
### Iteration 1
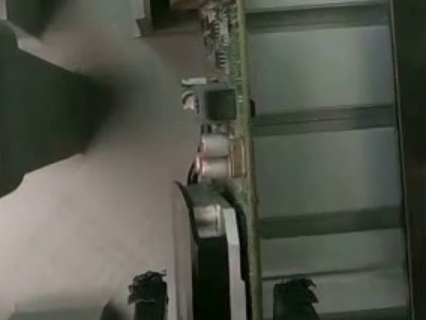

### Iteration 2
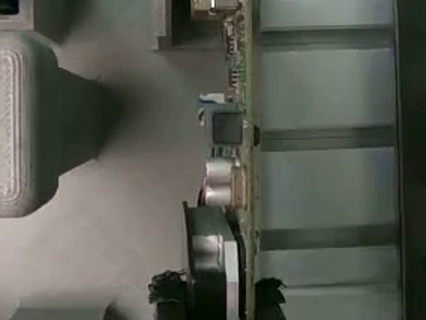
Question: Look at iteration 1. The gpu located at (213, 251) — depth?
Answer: 14.8 centimeters

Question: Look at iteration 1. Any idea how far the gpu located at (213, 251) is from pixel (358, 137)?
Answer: 10.5 centimeters

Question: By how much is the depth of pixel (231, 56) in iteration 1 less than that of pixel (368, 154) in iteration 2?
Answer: 9.3 centimeters

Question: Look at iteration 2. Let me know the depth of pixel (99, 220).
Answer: 23.2 centimeters

